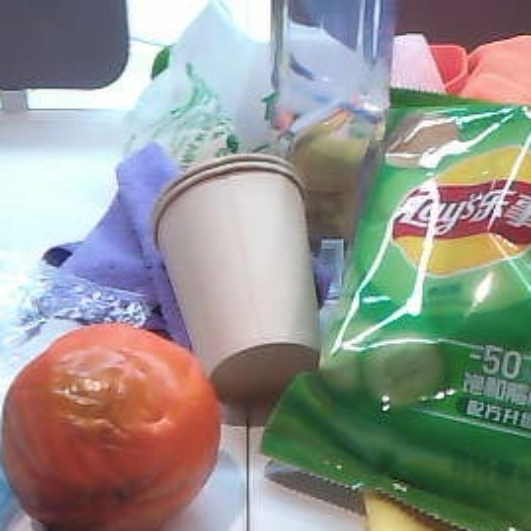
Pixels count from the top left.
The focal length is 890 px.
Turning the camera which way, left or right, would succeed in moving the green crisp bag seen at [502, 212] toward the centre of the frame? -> right
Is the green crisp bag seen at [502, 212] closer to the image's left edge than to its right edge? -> no
